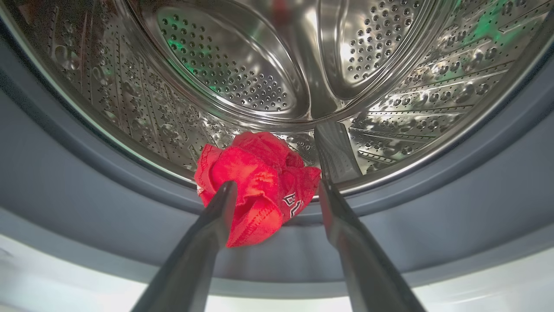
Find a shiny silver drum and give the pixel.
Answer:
(242, 77)

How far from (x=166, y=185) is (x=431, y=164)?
206mm

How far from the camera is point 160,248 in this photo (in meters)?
0.150

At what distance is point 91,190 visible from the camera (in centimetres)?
14.9

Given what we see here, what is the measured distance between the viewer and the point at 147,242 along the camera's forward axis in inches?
5.89

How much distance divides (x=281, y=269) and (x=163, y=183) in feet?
0.411

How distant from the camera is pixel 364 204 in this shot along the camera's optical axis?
155 mm

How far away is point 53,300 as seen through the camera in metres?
0.156

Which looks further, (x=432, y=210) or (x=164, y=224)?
(x=164, y=224)

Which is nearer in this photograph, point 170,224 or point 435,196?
point 435,196

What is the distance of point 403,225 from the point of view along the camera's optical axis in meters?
0.133

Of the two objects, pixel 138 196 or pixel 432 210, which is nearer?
pixel 432 210

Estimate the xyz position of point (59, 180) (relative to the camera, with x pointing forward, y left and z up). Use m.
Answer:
(0.135, 0.149, -0.009)

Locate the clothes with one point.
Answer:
(255, 182)

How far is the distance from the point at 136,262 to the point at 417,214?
186 millimetres

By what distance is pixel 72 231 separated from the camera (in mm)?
125

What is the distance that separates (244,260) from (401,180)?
125 mm

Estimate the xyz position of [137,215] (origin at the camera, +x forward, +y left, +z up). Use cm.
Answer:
(15.9, 10.9, -3.8)

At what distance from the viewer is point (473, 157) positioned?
0.375 feet
